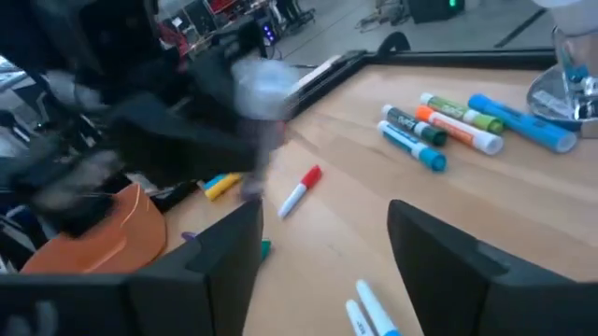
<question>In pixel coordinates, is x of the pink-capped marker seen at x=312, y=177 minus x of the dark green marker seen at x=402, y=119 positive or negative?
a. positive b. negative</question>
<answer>b.</answer>
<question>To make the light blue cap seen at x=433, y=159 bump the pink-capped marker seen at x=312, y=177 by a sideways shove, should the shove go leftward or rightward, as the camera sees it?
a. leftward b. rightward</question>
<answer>a.</answer>
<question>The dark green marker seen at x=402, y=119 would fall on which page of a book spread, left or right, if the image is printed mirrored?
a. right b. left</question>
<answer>b.</answer>
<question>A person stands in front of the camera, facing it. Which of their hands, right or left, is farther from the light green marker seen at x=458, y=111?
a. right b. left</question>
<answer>a.</answer>
